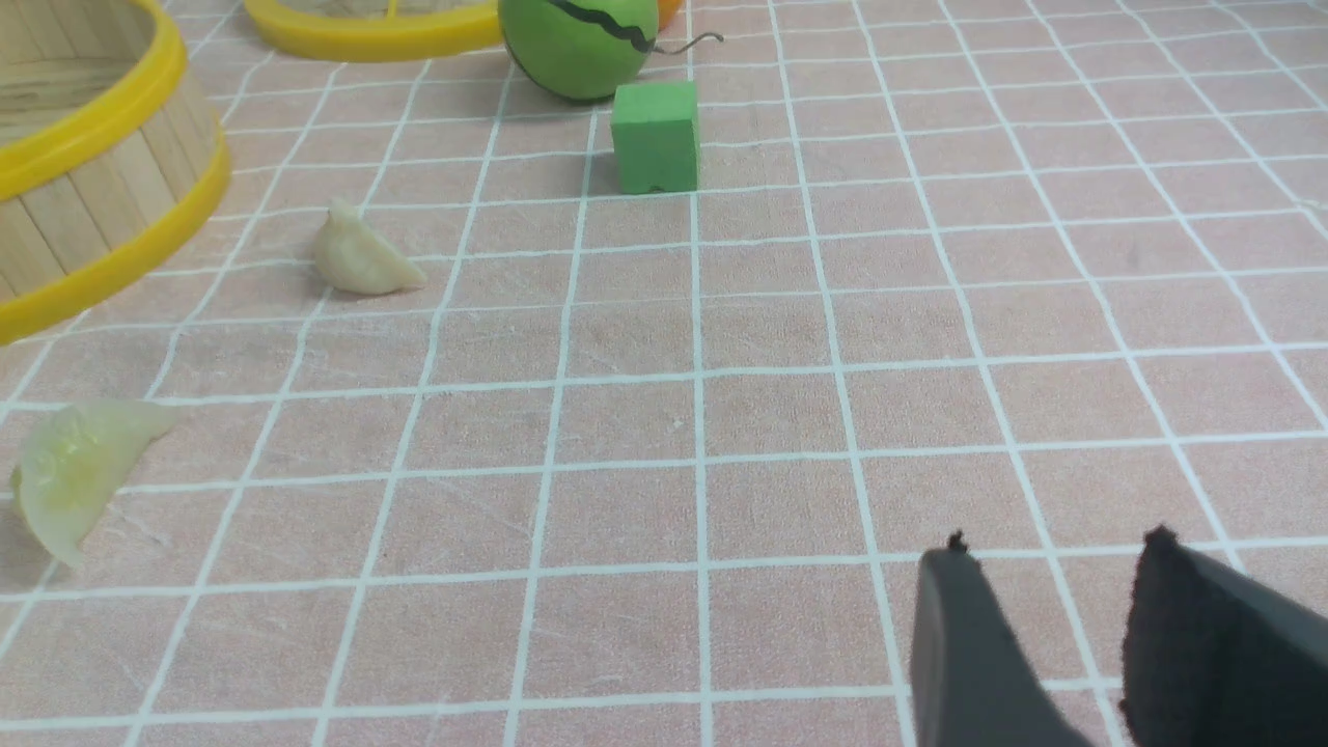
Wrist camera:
<question>dist the dumpling @ column 366, row 268 to the green cube @ column 657, row 136? Measure in cm. Answer in JSON.</question>
<answer>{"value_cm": 13.1}</answer>
<question>Compute the depth of the dumpling @ column 366, row 268 in camera coordinates. Measure in cm. Answer in JSON.</question>
<answer>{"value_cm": 36.8}</answer>
<question>How wide is the green cube @ column 657, row 136 from the gripper's point of view? Measure in cm. Answer in JSON.</question>
<answer>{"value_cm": 3.7}</answer>
<question>Depth of the green cube @ column 657, row 136 from the viewer? Measure in cm. Answer in JSON.</question>
<answer>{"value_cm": 39.7}</answer>
